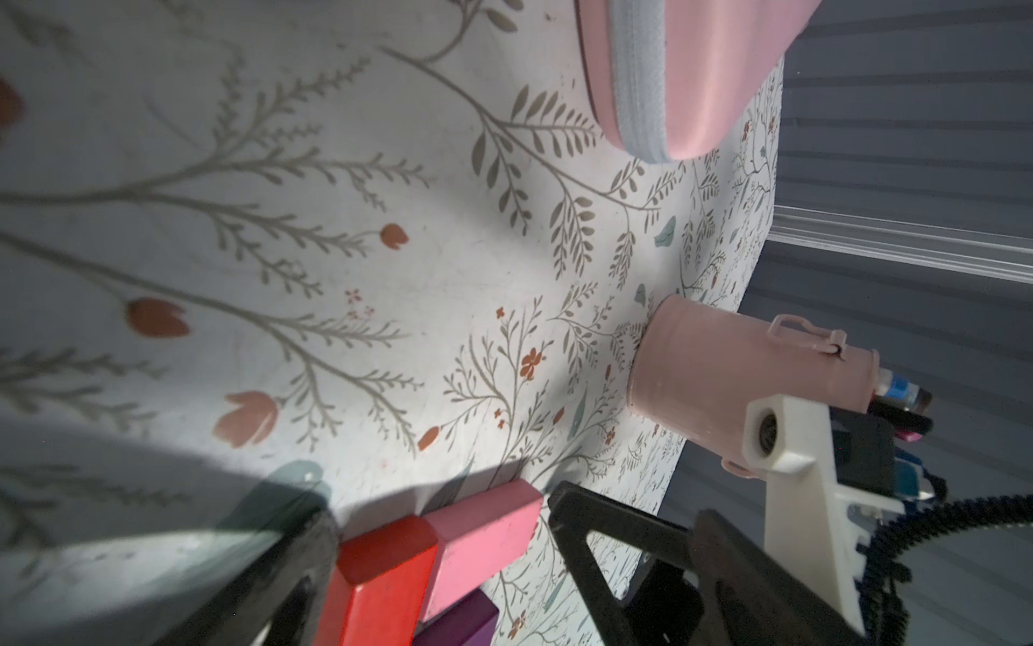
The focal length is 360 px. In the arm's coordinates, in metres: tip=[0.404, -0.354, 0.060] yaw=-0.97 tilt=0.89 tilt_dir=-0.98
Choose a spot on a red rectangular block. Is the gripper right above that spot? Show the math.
Red rectangular block: pixel (385, 561)
Spot straight below the gripper: (427, 457)
Error right in the picture: about -0.024 m
Error up in the picture: about -0.012 m
Picture right, in the arm's axes = (cos(yaw), sin(yaw)) = (cos(-0.97), sin(-0.97)) = (0.565, -0.825)
Picture up, in the arm's axes = (-sin(yaw), cos(yaw)) = (0.825, 0.565)
Move = error right * picture right + error up * picture up = -0.024 * (0.565, -0.825) + (-0.012) * (0.825, 0.565) = (-0.023, 0.013) m
Target = tip + move = (0.404, -0.354) + (-0.023, 0.013) = (0.381, -0.341) m
Length of the move = sqrt((-0.023)^2 + 0.013^2) = 0.026 m
Lined up (within 0.02 m)? 0.026 >= 0.02, so no
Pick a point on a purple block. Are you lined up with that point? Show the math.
Purple block: pixel (464, 626)
Spot straight below the gripper: (427, 457)
Error right in the picture: about 0.001 m
Error up in the picture: about -0.088 m
Picture right, in the arm's axes = (cos(yaw), sin(yaw)) = (cos(-0.97), sin(-0.97)) = (0.565, -0.825)
Picture up, in the arm's axes = (-sin(yaw), cos(yaw)) = (0.825, 0.565)
Move = error right * picture right + error up * picture up = 0.001 * (0.565, -0.825) + (-0.088) * (0.825, 0.565) = (-0.072, -0.051) m
Target = tip + move = (0.404, -0.354) + (-0.072, -0.051) = (0.332, -0.405) m
Length of the move = sqrt((-0.072)^2 + (-0.051)^2) = 0.088 m
Lined up (within 0.02 m)? 0.088 >= 0.02, so no
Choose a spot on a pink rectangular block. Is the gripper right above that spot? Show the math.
Pink rectangular block: pixel (486, 528)
Spot straight below the gripper: (427, 457)
Error right in the picture: about 0.010 m
Error up in the picture: about -0.031 m
Picture right, in the arm's axes = (cos(yaw), sin(yaw)) = (cos(-0.97), sin(-0.97)) = (0.565, -0.825)
Picture up, in the arm's axes = (-sin(yaw), cos(yaw)) = (0.825, 0.565)
Move = error right * picture right + error up * picture up = 0.010 * (0.565, -0.825) + (-0.031) * (0.825, 0.565) = (-0.020, -0.026) m
Target = tip + move = (0.404, -0.354) + (-0.020, -0.026) = (0.384, -0.380) m
Length of the move = sqrt((-0.020)^2 + (-0.026)^2) = 0.033 m
Lined up (within 0.02 m)? 0.033 >= 0.02, so no
